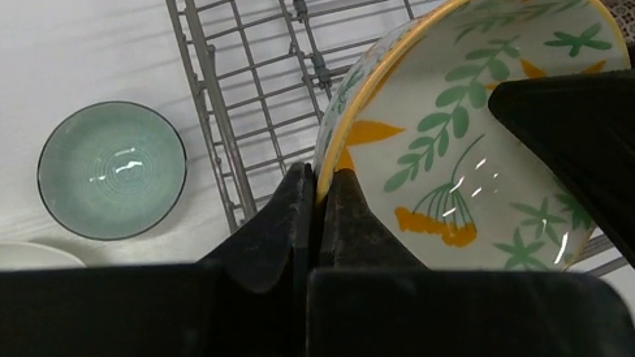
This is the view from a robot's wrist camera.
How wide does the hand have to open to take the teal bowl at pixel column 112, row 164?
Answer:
11.2cm.
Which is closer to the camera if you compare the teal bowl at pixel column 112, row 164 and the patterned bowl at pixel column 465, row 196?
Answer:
The patterned bowl.
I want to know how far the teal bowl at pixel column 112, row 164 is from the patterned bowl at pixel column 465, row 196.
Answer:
34.4cm.
